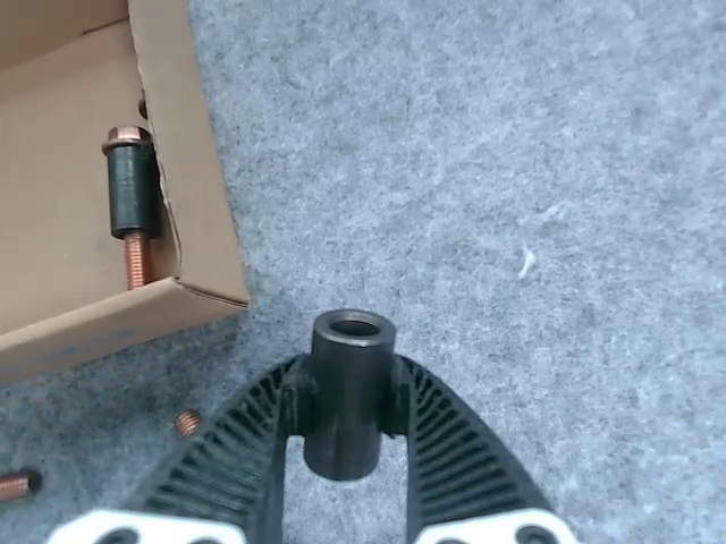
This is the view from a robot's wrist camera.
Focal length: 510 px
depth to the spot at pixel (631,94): 19 cm.
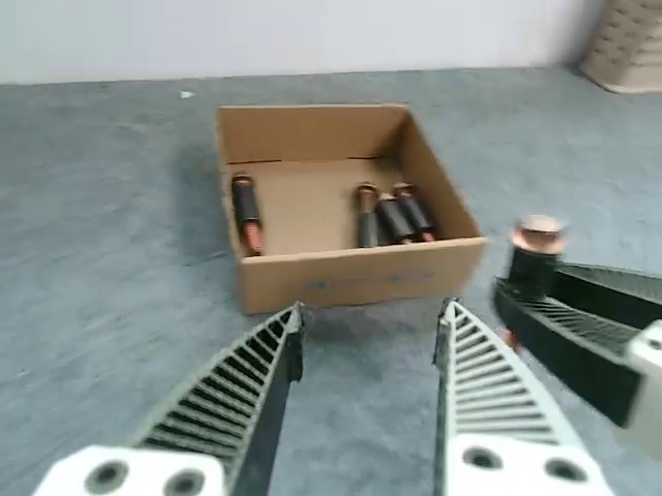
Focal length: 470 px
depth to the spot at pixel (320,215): 36 cm.
